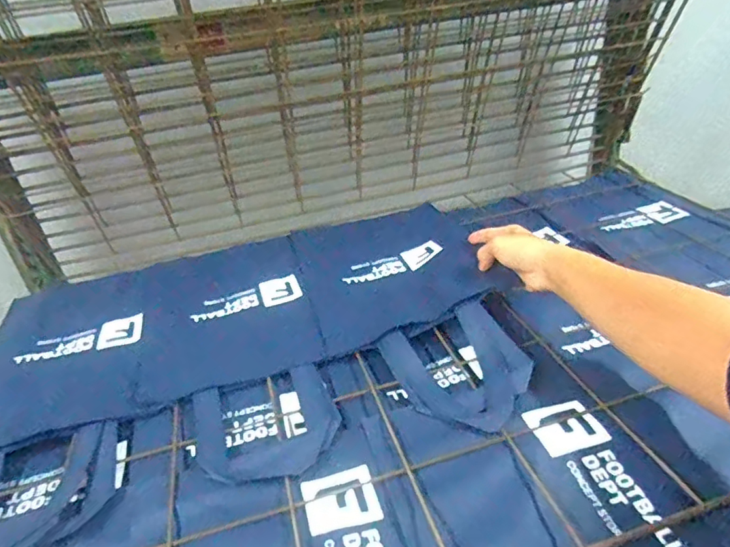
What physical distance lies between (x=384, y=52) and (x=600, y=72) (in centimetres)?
38.4

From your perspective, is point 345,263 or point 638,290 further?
point 345,263

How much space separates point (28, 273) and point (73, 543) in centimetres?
53.4

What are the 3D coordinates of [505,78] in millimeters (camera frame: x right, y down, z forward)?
(227, -317, 835)

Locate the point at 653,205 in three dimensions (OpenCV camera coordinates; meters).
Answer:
(0.482, -0.113, 0.864)

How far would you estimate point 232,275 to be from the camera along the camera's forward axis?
759mm

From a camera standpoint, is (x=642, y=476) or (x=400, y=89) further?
(x=400, y=89)

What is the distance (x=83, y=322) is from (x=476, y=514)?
55.9 cm

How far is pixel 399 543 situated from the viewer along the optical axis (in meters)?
0.406

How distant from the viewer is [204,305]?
0.708 m

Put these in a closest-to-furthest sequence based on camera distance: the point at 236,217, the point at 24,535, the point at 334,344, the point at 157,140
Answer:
the point at 24,535 < the point at 334,344 < the point at 157,140 < the point at 236,217

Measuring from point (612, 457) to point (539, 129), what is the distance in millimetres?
637

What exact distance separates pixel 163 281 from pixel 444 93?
1.697ft

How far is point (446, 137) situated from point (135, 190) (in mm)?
496

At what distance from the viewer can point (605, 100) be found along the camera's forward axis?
91.3cm

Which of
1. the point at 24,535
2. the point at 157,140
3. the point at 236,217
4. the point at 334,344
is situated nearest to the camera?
the point at 24,535

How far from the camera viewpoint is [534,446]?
1.500 ft

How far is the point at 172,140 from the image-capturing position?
72.4 cm

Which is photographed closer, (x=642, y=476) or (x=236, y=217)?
(x=642, y=476)

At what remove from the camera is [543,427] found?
47.6 cm

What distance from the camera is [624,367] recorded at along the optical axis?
531 mm

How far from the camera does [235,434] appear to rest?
20.20 inches

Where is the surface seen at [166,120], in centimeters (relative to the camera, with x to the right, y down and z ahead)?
(-26.9, -20.8, 69.9)
